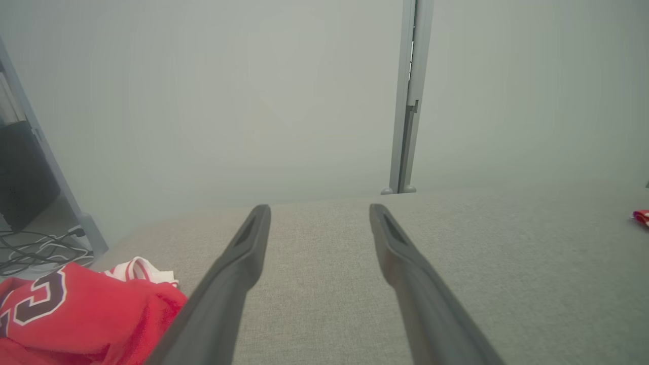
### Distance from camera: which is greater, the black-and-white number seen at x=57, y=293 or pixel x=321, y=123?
Comparing the black-and-white number seen at x=57, y=293 with pixel x=321, y=123, the object at greater depth is pixel x=321, y=123.

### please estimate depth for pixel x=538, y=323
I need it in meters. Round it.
In camera coordinates, pixel x=538, y=323 has a depth of 0.22 m.

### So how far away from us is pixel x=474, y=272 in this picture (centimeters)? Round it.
Along the camera's viewing axis, pixel x=474, y=272 is 28 cm out.

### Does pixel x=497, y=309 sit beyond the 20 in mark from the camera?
no

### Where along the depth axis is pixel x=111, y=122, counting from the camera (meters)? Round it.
The distance between the lens and pixel x=111, y=122 is 0.62 m.

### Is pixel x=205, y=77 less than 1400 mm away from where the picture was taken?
yes

